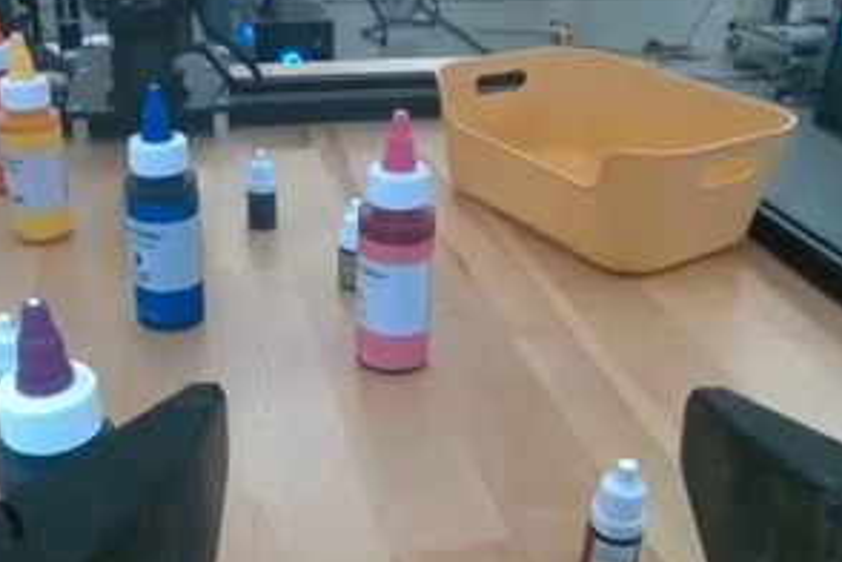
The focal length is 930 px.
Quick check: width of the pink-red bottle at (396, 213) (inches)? Somewhere near 1.2 in.
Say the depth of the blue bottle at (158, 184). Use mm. 423 mm.
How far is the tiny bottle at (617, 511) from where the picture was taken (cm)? Close to 29.9 cm.
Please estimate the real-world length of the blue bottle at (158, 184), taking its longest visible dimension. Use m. Somewhere around 0.113 m.
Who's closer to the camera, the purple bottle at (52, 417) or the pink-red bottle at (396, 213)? The purple bottle is nearer.
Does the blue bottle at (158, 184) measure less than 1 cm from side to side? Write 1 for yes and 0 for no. 0
